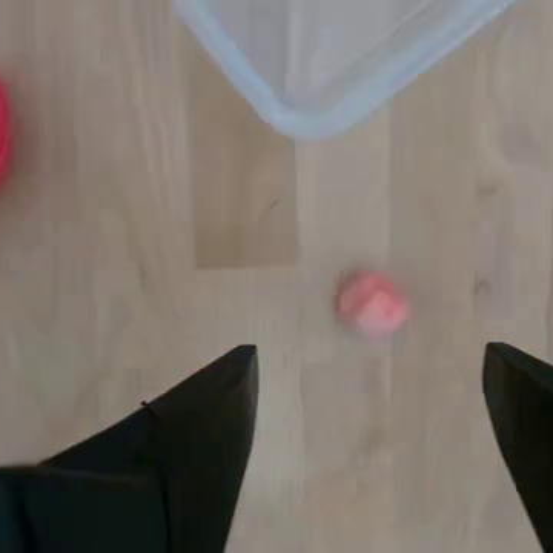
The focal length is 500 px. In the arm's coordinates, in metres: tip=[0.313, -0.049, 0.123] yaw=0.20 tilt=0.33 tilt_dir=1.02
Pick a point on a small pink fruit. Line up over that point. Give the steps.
Small pink fruit: pixel (372, 301)
Going straight down, the gripper lands at: (281, 285)
Offset right in the image ≈ 0.040 m
Offset up in the image ≈ -0.007 m
Image right, in the arm's axes = (cos(yaw), sin(yaw)) = (cos(0.20), sin(0.20)) = (0.980, 0.199)
Image up, in the arm's axes = (-sin(yaw), cos(yaw)) = (-0.199, 0.980)
Move = offset right × image right + offset up × image up = 0.040 × (0.980, 0.199) + (-0.007) × (-0.199, 0.980) = (0.041, 0.001) m
Target = tip + move = (0.313, -0.049) + (0.041, 0.001) = (0.354, -0.048) m
Distance to move = √(0.041² + 0.001²) = 0.041 m
Lined up already (within 0.02 m)? 0.041 ≥ 0.02, so no
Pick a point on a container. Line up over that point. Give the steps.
Container: pixel (317, 59)
Going straight down, the gripper lands at: (281, 285)
Offset right in the image ≈ 0.017 m
Offset up in the image ≈ 0.104 m
Image right, in the arm's axes = (cos(yaw), sin(yaw)) = (cos(0.20), sin(0.20)) = (0.980, 0.199)
Image up, in the arm's axes = (-sin(yaw), cos(yaw)) = (-0.199, 0.980)
Move = offset right × image right + offset up × image up = 0.017 × (0.980, 0.199) + 0.104 × (-0.199, 0.980) = (-0.004, 0.105) m
Target = tip + move = (0.313, -0.049) + (-0.004, 0.105) = (0.309, 0.056) m
Distance to move = √((-0.004)² + 0.105²) = 0.105 m
Lined up already (within 0.02 m)? 0.105 ≥ 0.02, so no
